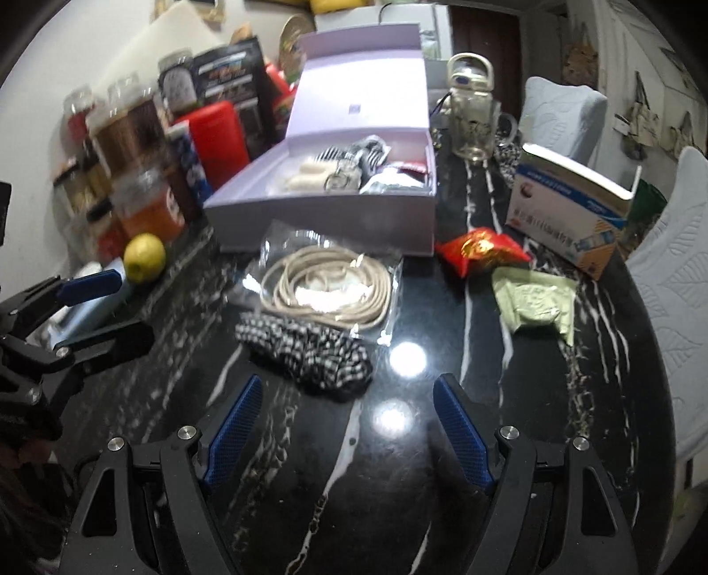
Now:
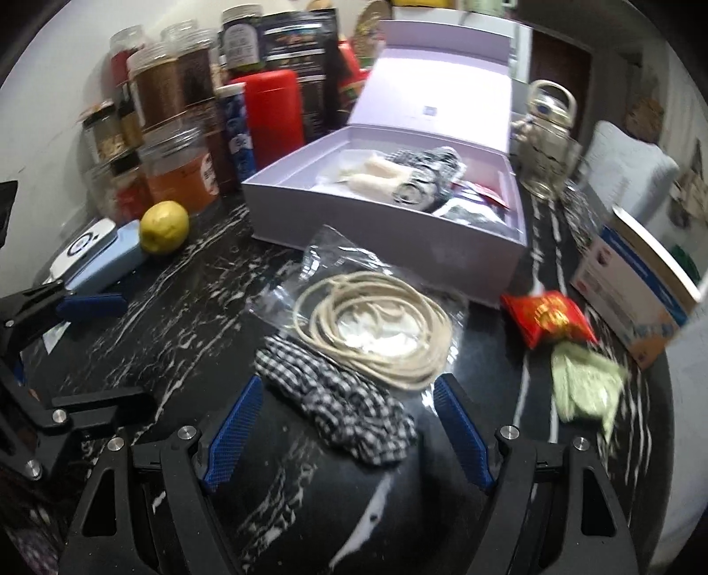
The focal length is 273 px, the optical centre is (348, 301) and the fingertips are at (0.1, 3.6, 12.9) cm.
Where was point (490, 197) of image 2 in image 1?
[412, 168]
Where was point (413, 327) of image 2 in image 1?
[355, 281]
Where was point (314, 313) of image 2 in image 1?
[275, 288]
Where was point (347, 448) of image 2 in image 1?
[316, 381]
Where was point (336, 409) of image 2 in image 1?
[298, 347]
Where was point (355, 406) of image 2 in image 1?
[312, 343]
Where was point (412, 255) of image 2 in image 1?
[347, 229]
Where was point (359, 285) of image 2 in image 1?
[305, 259]
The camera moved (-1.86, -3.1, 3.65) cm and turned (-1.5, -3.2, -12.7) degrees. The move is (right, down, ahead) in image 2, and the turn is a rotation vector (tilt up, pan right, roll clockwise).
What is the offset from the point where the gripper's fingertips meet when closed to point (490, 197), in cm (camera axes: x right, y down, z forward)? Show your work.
Match in image 1: (412, 168)
Lens distortion: too large to triangulate
Depth ≈ 20.6 cm
Right of the camera ≈ 12.6 cm
Down from the camera ≈ -9.2 cm
Offset = (right, down, depth) - fingertips = (12.6, -9.2, 20.6) - (0.1, 3.6, 12.9) = (12.5, -12.8, 7.7) cm
Is that point where the fingertips would close? no
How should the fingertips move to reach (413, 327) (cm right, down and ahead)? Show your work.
Match in image 1: (355, 281)
Lens distortion: small
Corrected for the turn = (355, 281) rotated by (1.5, 3.2, 12.7) degrees = (375, 278)
Shift in y = 278 - 327 = -49 px
Pixels from centre = 278 - 301 = -23 px
Depth = (focal length × move down - pixels from centre × move ahead) / shift = (273 × (-3.1) - (-23) × 3.65) / (-49) = (-846.3 - (-83.95)) / (-49) = -762.35 / (-49) = 15.6 cm
Right of the camera = (x - centre x) × depth / focal length = (413 - 348) × 15.6 / 273 = 3.7 cm
Down from the camera = (y - centre y) × depth / focal length = (327 - 301) × 15.6 / 273 = 1.5 cm
Offset = (right, down, depth) - fingertips = (3.7, 1.5, 15.6) - (0.1, 3.6, 12.9) = (3.6, -2.1, 2.7) cm
Is that point where the fingertips would close? no
